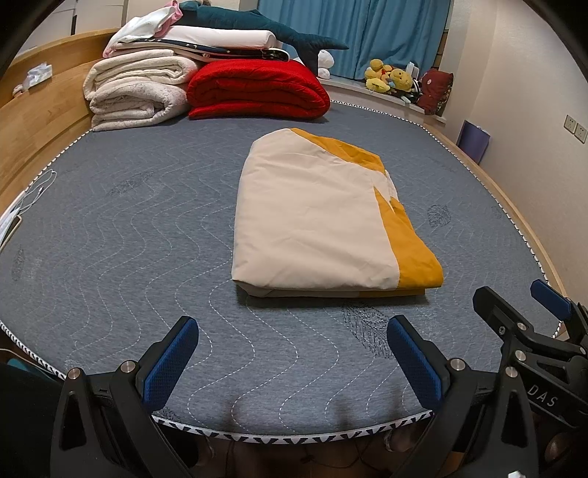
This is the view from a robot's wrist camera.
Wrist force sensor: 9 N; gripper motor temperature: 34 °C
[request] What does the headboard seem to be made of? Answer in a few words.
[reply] Light brown wood
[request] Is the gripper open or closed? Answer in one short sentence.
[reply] The gripper is open.
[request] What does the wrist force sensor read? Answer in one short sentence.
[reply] The wrist force sensor reads 9 N.
[request] What distance separates the fluffy red blanket at (257,88) from the camera (cm)? Roughly is fine.
[reply] 69 cm
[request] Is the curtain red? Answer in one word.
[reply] No
[request] What depth does the camera see the folded garment at (316,217) at (cm)? Roughly is fine.
[reply] 31 cm
